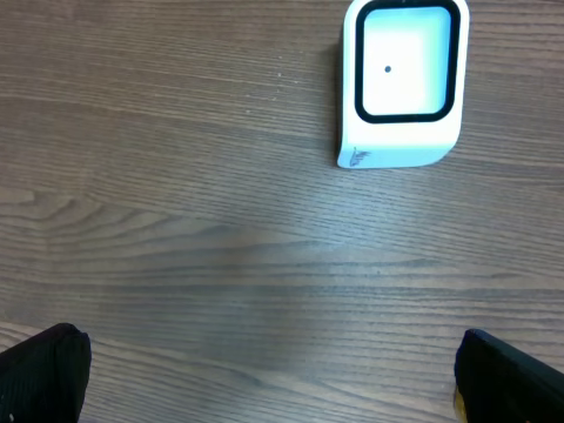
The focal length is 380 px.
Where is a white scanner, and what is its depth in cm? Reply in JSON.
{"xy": [404, 35], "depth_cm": 26.6}
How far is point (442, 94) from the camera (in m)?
0.276
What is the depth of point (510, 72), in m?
0.345
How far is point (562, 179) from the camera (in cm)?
33.6
